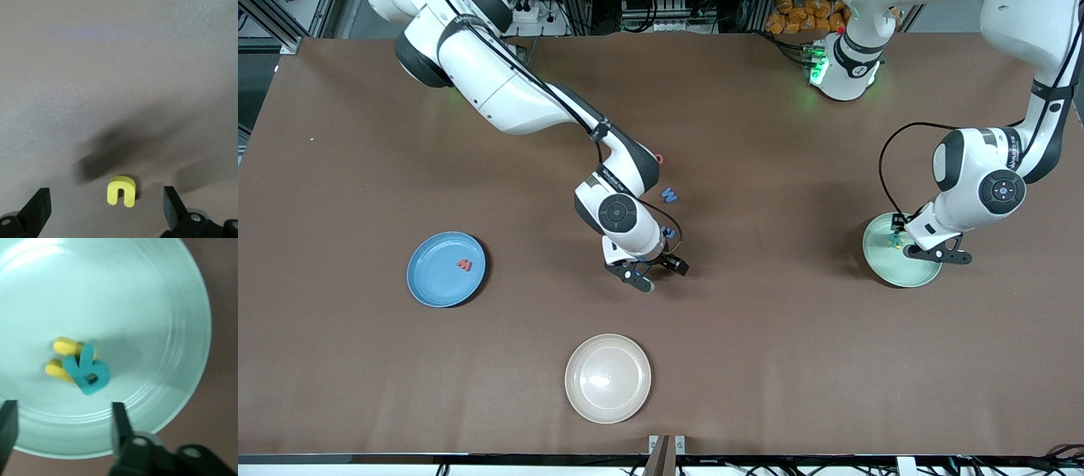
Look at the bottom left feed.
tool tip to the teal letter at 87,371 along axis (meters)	0.04
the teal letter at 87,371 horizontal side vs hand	right
